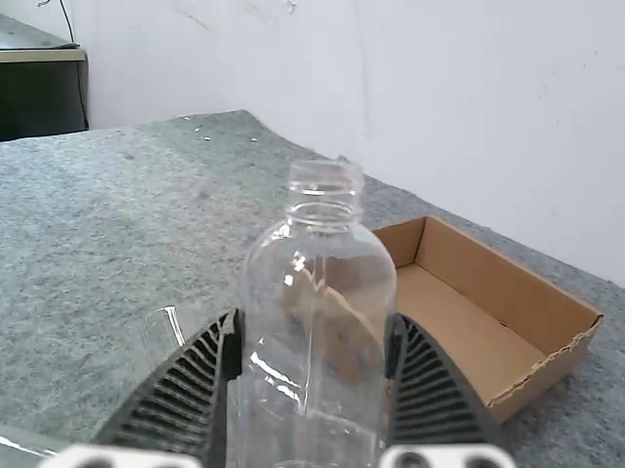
[request] Work out how far the open box at (468, 331) is from the camera's viewpoint. I need it in centimetres. Answer in a sentence.
[reply] The open box at (468, 331) is at a depth of 35.5 centimetres.
[request] Let me check the distance from the open box at (468, 331) to pixel (62, 168). I need it in centimetres. Answer in a sentence.
[reply] The vector from the open box at (468, 331) to pixel (62, 168) has a length of 47.0 centimetres.
[request] So is pixel (114, 162) further from the camera than 90 centimetres, would you say?
[reply] No.
[request] I'd like to know the distance between pixel (114, 162) and pixel (541, 95). I need it in centimetres. Answer in a sentence.
[reply] The Euclidean distance from pixel (114, 162) to pixel (541, 95) measures 48.2 centimetres.
[request] what depth is pixel (62, 168) at
I need it in centimetres. Answer in a sentence.
[reply] Relative to the camera, pixel (62, 168) sits at a depth of 50.8 centimetres.
[request] Along the viewing direction, how far away is pixel (264, 192)? I need it in centimetres. Answer in a sentence.
[reply] Relative to the camera, pixel (264, 192) sits at a depth of 51.8 centimetres.
